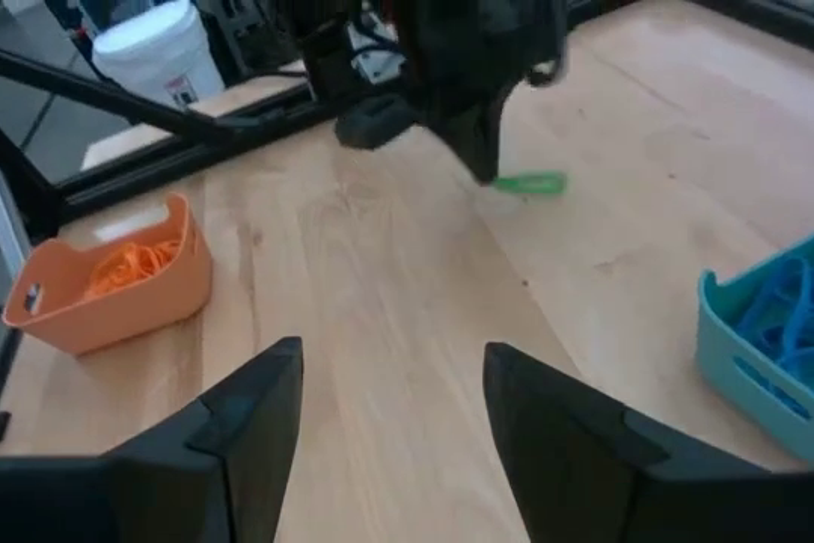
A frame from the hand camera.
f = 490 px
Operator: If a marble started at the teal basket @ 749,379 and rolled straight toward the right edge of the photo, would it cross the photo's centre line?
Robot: no
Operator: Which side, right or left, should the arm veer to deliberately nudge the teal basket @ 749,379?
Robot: right
